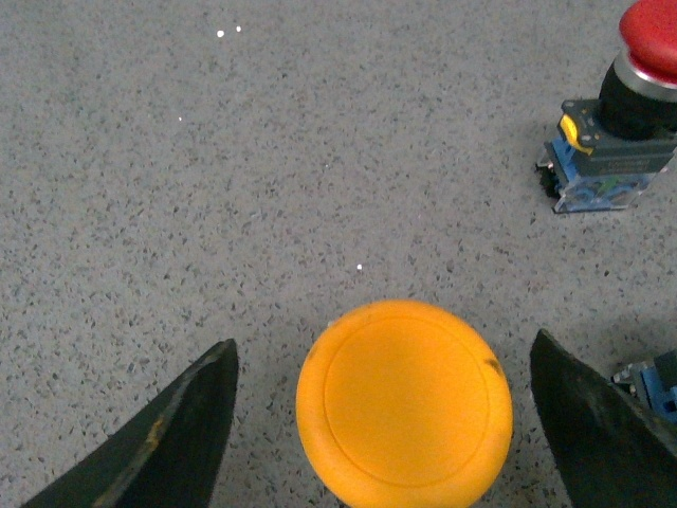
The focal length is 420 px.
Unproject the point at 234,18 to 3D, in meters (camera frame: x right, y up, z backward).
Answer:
(-0.066, 0.154, -0.267)

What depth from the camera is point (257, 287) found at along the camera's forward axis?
0.166 metres

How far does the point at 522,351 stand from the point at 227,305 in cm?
11.0

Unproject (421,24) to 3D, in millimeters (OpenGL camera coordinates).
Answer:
(52, 145, -259)

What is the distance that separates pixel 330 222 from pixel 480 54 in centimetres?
14.6

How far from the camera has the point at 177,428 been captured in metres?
0.070

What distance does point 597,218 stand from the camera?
0.181 metres

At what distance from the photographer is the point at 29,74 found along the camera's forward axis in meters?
0.241

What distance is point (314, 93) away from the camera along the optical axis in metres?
0.226

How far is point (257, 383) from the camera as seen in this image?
0.482ft

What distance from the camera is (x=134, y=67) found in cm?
24.2

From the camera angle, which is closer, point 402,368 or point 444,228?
point 402,368

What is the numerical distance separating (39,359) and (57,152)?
0.109 meters

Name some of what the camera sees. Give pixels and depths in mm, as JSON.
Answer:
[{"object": "yellow button", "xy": [404, 400], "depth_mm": 74}]

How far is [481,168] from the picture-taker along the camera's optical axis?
0.645 feet

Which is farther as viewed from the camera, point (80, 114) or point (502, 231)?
point (80, 114)

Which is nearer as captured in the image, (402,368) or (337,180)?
(402,368)

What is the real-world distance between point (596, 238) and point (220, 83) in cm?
20.3
